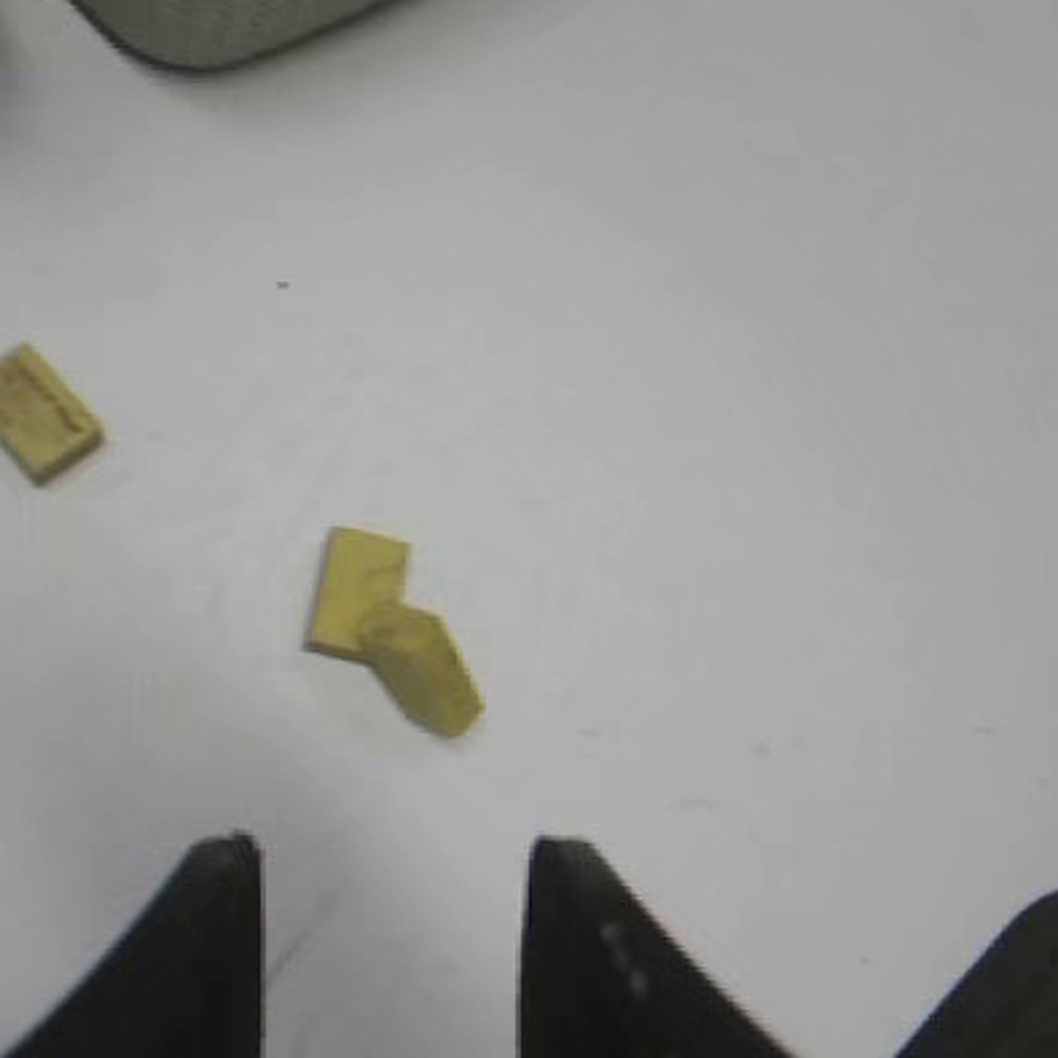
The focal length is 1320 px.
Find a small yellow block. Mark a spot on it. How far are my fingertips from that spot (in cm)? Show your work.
Where the fingertips would meet: pixel (393, 969), depth ≈ 12.0 cm
Small yellow block: pixel (20, 398), depth ≈ 33.3 cm
Forward = object depth − fingertip depth = 33.3 − 12.0 = 21.3 cm
Right of the fingertips ≈ -8.9 cm
Down from the fingertips ≈ -8.1 cm
Distance = √(forward² + right² + down²) = √(21.3² + (-8.9)² + (-8.1)²) = 24.5 cm
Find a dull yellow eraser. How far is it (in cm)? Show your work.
Position in the image: (406, 643)
Edge pixels: (381, 607), (466, 728)
Size in the image = √((466 − 381)² + (728 − 607)²) = 148 px
Real size ≈ 3.6 cm
Distance from the camera = focal length × real size ÷ size in the image = 1320 × 3.6 ÷ 148 = 32.1 cm
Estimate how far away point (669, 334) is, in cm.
39.5
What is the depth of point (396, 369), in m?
0.37
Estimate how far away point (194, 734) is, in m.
0.33
